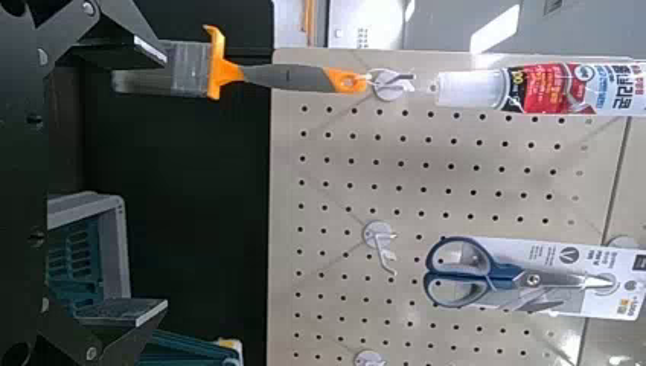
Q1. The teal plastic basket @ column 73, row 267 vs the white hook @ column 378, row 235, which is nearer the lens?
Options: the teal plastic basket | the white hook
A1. the teal plastic basket

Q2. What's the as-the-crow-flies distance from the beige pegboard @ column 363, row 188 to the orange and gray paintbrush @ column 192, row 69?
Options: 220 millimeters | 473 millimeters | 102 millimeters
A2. 220 millimeters

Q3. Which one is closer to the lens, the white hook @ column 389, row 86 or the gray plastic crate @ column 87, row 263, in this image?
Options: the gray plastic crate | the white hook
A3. the gray plastic crate

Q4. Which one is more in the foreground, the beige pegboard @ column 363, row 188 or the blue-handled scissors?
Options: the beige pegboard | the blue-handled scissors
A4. the blue-handled scissors

